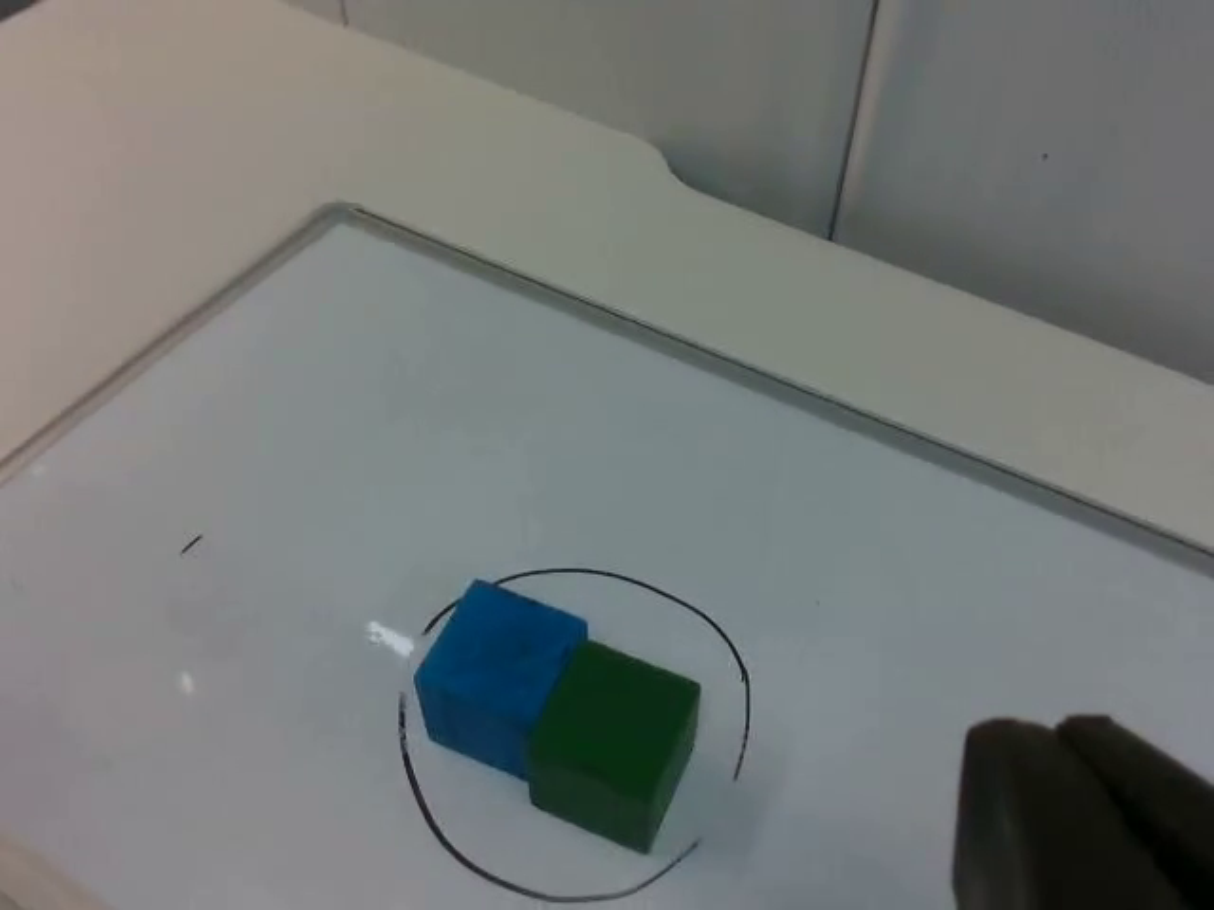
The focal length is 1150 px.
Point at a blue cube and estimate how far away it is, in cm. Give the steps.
Pixel: (503, 649)
Edge pixels: (460, 751), (526, 597)
Size in pixels = √((526 − 460)² + (751 − 597)²) = 168 px
True size ≈ 6.6 cm
Depth = focal length × true size / size in pixels = 1150 × 6.6 / 168 = 45.2 cm
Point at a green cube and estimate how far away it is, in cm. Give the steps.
Pixel: (613, 738)
Edge pixels: (576, 825), (646, 663)
Size in pixels = √((646 − 576)² + (825 − 663)²) = 176 px
True size ≈ 6.7 cm
Depth = focal length × true size / size in pixels = 1150 × 6.7 / 176 = 43.8 cm
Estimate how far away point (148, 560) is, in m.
0.518
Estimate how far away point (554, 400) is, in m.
0.585
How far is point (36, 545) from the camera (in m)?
0.524
